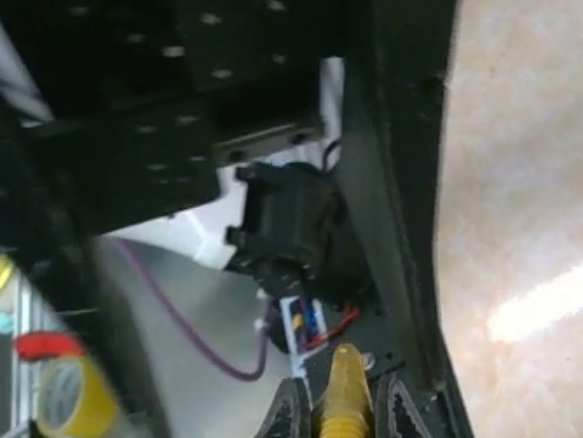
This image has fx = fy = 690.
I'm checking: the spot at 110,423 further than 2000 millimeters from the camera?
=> No
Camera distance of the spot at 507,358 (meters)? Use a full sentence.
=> The spot at 507,358 appears at a camera distance of 0.474 meters.
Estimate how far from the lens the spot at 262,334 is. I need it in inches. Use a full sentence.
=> The spot at 262,334 is at a depth of 25.0 inches.
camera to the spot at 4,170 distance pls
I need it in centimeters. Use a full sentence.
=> From the lens, the spot at 4,170 is about 14.1 centimeters away.
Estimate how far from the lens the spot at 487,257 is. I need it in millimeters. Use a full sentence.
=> The range from the camera to the spot at 487,257 is 514 millimeters.
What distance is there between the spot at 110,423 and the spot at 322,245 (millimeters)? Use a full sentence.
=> The segment joining the spot at 110,423 and the spot at 322,245 has a length of 384 millimeters.
